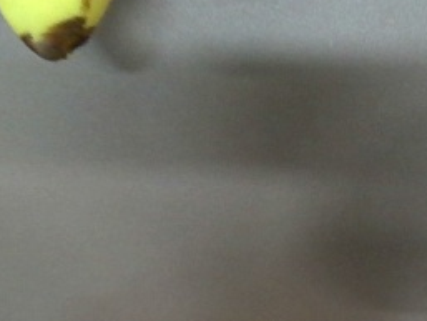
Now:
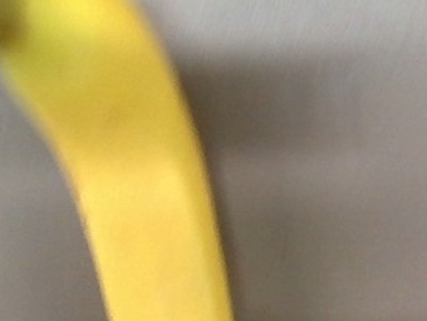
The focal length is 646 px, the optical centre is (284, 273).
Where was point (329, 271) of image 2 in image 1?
out of view
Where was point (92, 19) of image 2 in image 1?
out of view
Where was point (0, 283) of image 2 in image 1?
out of view
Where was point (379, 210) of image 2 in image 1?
out of view
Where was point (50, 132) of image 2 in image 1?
out of view
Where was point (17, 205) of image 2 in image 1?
out of view
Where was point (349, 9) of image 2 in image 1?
out of view
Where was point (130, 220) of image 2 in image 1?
out of view
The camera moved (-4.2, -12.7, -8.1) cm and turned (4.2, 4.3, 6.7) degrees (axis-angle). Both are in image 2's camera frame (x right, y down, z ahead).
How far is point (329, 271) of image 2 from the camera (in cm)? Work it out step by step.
Match in image 1: out of view, so can't triangulate
Estimated depth ≈ 23.3 cm
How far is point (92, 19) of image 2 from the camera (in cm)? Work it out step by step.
Match in image 1: out of view, so can't triangulate
Estimated depth ≈ 15.5 cm
